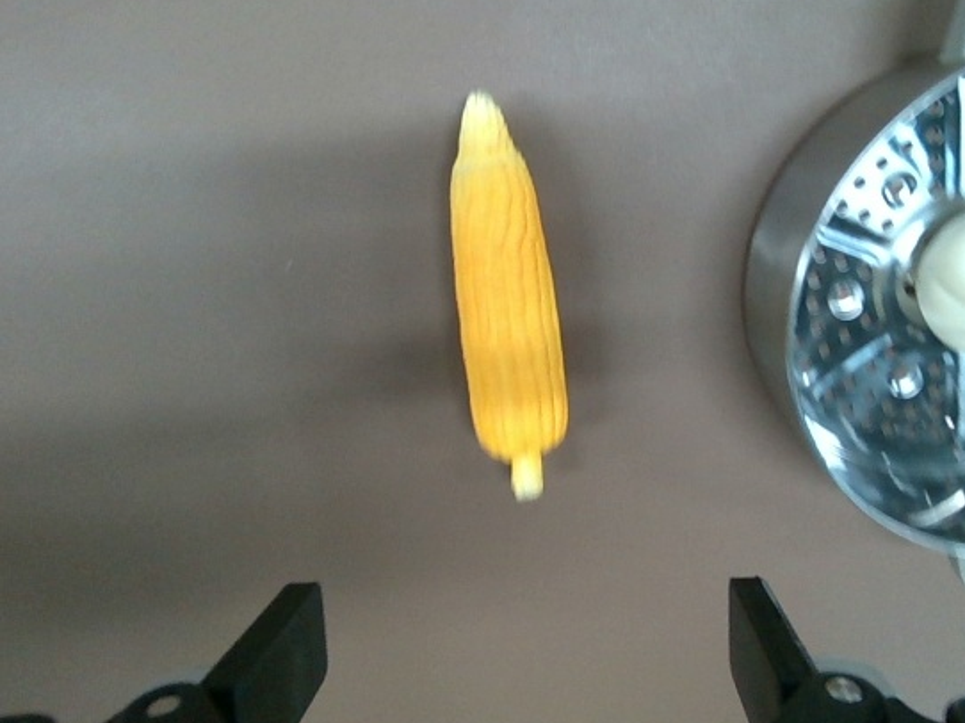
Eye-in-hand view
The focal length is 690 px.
I need the approach-axis distance from the fingertips to the corn. In m, please.
Answer:
Estimated 0.174 m.
In the gripper's frame, what is the left/right and up/down move toward the corn, in m?
Answer:
Jog 0.020 m to the left and 0.067 m up.
